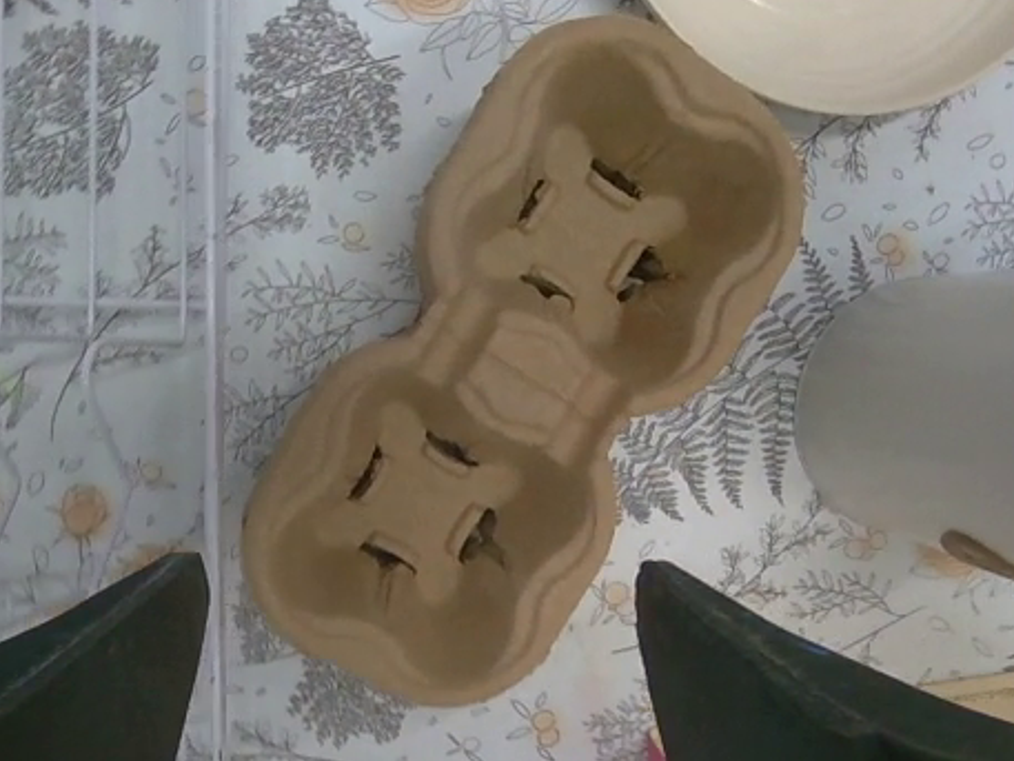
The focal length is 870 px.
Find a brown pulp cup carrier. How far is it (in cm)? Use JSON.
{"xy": [609, 225], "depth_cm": 30.0}
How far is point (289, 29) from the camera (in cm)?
31.0
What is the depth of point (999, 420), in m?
0.246
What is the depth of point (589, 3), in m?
0.320
